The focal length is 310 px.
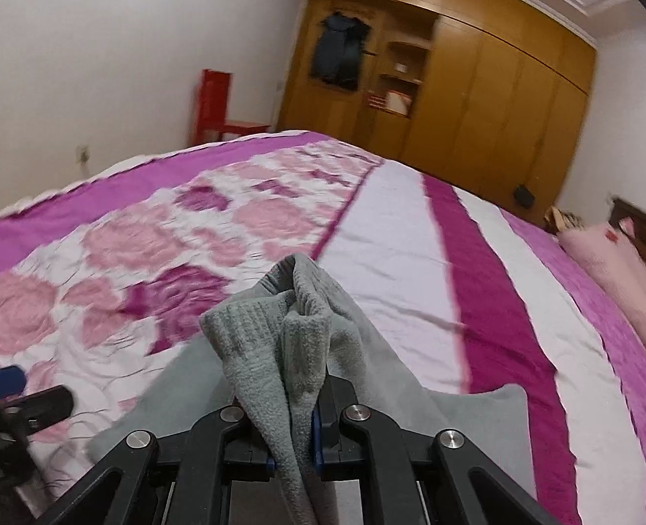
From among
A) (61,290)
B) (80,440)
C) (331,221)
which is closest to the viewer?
(80,440)

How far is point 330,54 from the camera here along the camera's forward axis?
265.5 cm

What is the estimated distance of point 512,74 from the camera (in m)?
1.97

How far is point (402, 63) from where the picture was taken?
2656 mm

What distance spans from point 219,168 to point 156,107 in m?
1.43

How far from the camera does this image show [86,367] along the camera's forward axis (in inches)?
6.81

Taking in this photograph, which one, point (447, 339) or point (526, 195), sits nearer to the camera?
point (447, 339)

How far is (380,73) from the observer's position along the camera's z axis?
274.3 centimetres

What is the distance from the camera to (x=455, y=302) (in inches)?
16.57

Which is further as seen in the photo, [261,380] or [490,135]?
[490,135]

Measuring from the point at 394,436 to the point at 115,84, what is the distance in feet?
5.97

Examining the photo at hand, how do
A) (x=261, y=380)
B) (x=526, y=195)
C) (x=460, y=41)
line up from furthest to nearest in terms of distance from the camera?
(x=526, y=195)
(x=460, y=41)
(x=261, y=380)

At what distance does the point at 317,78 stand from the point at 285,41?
0.56m

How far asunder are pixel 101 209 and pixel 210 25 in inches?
80.96

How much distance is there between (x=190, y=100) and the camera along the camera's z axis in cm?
177.7

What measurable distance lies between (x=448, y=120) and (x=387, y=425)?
9.379 ft

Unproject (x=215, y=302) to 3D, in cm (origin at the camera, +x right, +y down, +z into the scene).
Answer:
(-10.2, 3.8, 27.8)

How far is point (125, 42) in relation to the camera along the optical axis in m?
1.03

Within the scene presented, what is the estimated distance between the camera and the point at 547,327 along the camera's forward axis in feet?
1.48

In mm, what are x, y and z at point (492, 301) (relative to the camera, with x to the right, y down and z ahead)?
(291, 63, 462)

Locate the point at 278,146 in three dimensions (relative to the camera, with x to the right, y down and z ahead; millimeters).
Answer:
(-142, -386, 950)

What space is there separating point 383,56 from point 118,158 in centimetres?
274.8

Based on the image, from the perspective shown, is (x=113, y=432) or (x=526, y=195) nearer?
(x=113, y=432)
